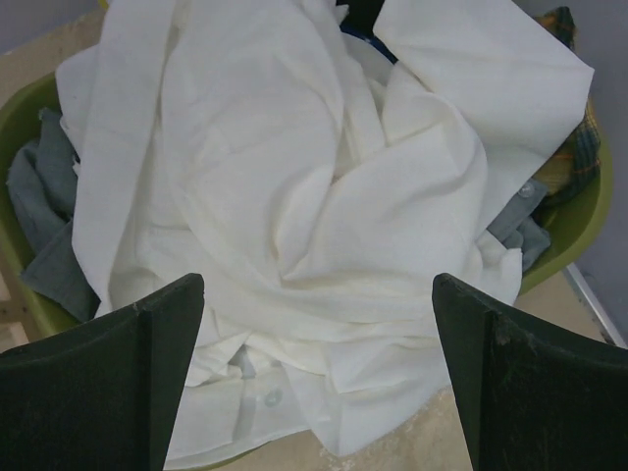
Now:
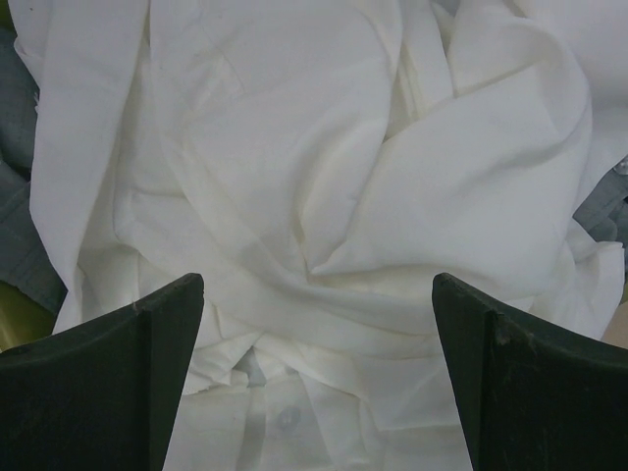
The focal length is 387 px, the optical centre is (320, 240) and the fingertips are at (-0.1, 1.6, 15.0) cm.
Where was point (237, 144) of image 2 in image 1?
[227, 188]
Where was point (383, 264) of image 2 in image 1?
[336, 270]
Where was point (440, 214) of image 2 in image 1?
[376, 232]
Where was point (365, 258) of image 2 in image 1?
[322, 266]
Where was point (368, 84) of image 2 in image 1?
[320, 141]
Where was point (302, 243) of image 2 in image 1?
[277, 259]
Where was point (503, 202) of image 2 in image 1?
[423, 221]
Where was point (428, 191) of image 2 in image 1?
[366, 216]
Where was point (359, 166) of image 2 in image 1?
[315, 200]
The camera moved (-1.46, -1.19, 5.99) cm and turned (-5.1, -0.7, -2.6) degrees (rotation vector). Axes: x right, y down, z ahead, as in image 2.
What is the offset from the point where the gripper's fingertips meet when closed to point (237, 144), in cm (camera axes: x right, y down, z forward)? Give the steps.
Match in image 1: (227, 188)
Lens distortion: small
With the camera's turn undone = (227, 188) rotated by (5.1, 0.7, 2.6) degrees = (234, 148)
Parallax in y = 148 - 144 = 4 px, too small to triangulate
Depth by eye ≈ 16.6 cm
Right of the camera = (x - centre x) * depth / focal length = (237 - 320) * 16.6 / 387 = -3.6 cm
Down from the camera = (y - centre y) * depth / focal length = (144 - 240) * 16.6 / 387 = -4.1 cm
From the fingertips = (right, down, depth) - fingertips = (-3.6, -4.1, 16.6) - (-0.1, 1.6, 15.0) = (-3.5, -5.7, 1.6) cm
Between the fingers? no
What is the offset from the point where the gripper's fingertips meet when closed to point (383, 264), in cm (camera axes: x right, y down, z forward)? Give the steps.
Match in image 1: (336, 270)
Lens distortion: small
With the camera's turn undone = (336, 270) rotated by (5.1, 0.7, 2.6) degrees = (340, 236)
Parallax in x = 340 - 383 = -43 px
Pixels from centre = 340 - 320 = 20 px
Depth = (focal length * move right - pixels from centre * move ahead) / parallax = (387 * (-1.46) - 20 * 5.99) / (-43) = (-565.02 - 119.8) / (-43) = -684.82 / (-43) = 15.9 cm
Right of the camera = (x - centre x) * depth / focal length = (383 - 320) * 15.9 / 387 = 2.6 cm
Down from the camera = (y - centre y) * depth / focal length = (264 - 240) * 15.9 / 387 = 1.0 cm
From the fingertips = (right, down, depth) - fingertips = (2.6, 1.0, 15.9) - (-0.1, 1.6, 15.0) = (2.7, -0.6, 0.9) cm
Between the fingers? maybe
